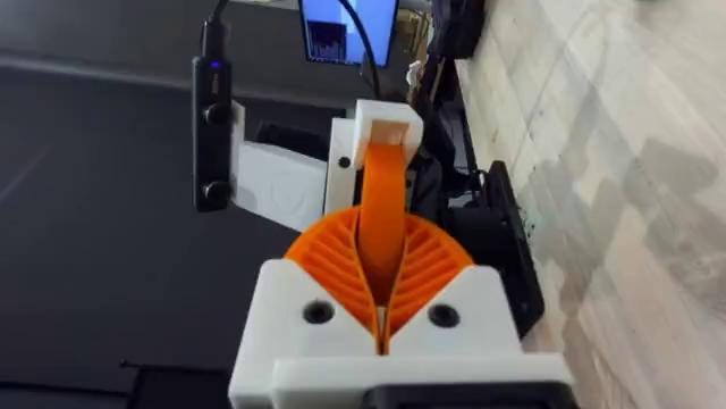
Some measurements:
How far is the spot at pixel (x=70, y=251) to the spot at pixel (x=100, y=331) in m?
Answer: 0.58
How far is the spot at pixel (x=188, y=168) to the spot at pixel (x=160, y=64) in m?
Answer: 1.04
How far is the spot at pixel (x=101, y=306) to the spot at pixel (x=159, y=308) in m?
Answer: 0.30
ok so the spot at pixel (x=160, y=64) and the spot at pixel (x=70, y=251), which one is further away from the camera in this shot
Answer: spot at pixel (x=160, y=64)
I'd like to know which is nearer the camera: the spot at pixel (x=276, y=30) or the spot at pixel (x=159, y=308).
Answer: spot at pixel (x=159, y=308)
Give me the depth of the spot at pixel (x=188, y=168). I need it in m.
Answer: 2.92
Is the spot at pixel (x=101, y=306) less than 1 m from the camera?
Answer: no
